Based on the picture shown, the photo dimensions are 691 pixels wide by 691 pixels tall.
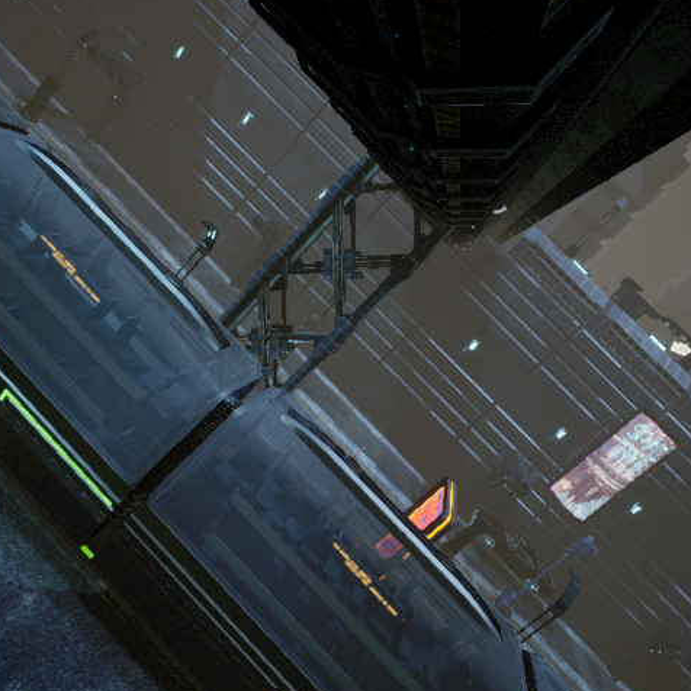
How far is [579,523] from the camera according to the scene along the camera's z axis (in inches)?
954

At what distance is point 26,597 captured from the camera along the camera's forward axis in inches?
408

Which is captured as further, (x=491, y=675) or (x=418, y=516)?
(x=418, y=516)

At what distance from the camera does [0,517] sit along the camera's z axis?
11100 mm

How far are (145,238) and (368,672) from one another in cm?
2047

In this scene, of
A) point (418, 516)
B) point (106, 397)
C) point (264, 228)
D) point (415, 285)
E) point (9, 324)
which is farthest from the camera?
point (415, 285)

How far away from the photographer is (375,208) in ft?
81.2

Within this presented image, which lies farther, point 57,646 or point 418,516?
point 418,516

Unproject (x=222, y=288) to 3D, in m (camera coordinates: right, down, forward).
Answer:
(-6.60, -3.23, 25.84)

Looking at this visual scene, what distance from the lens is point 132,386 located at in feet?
31.7

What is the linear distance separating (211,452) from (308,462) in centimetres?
895

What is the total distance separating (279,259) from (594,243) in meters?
31.5

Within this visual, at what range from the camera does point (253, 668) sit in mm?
9742

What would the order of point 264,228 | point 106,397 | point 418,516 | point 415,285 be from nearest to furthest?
1. point 106,397
2. point 418,516
3. point 264,228
4. point 415,285

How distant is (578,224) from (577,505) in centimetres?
2166

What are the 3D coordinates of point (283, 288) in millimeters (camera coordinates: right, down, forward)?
(-1751, -1719, 13666)

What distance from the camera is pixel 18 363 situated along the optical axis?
996cm

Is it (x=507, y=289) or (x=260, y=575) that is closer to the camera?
(x=260, y=575)

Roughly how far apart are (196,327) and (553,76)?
28.9 feet

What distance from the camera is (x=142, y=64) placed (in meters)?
26.6

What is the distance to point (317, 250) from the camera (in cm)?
2594

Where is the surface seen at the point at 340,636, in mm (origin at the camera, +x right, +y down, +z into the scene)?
(-63, 7037, 11836)

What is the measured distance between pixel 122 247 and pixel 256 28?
21107mm
